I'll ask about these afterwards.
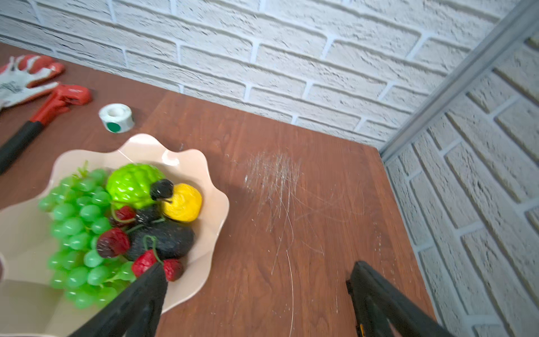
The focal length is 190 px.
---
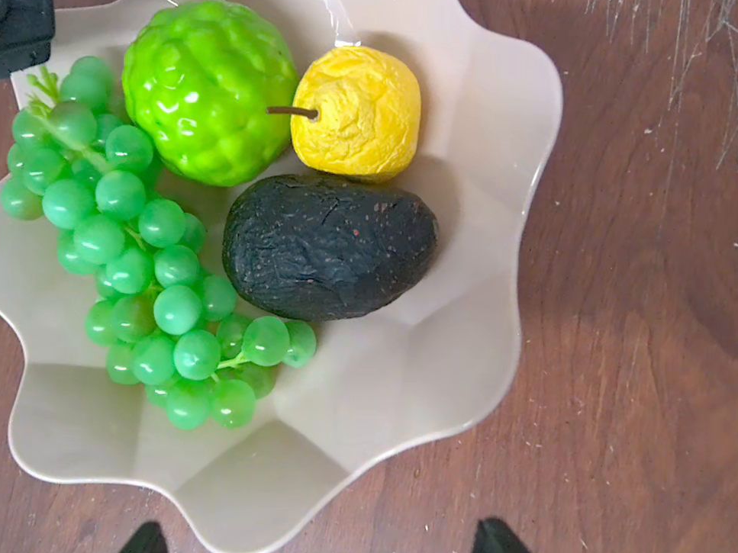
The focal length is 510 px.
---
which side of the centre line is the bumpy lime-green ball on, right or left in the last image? Left
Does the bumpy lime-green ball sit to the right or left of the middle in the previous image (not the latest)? Left
